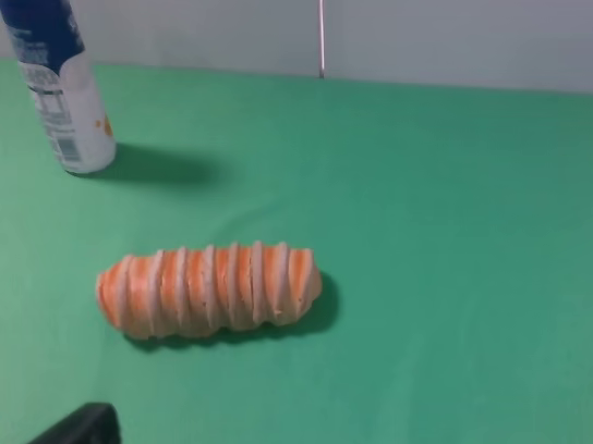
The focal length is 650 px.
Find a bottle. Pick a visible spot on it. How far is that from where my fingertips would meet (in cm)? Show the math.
Where the fingertips would meet: pixel (371, 429), depth ≈ 12.0 cm
Bottle: pixel (41, 27), depth ≈ 47.8 cm
Forward = object depth − fingertip depth = 47.8 − 12.0 = 35.8 cm
Right of the fingertips ≈ -22.3 cm
Down from the fingertips ≈ -19.9 cm
Distance = √(forward² + right² + down²) = √(35.8² + (-22.3)² + (-19.9)²) = 46.6 cm
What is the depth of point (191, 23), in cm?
67.9
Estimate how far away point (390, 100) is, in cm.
67.1
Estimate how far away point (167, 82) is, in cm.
69.4
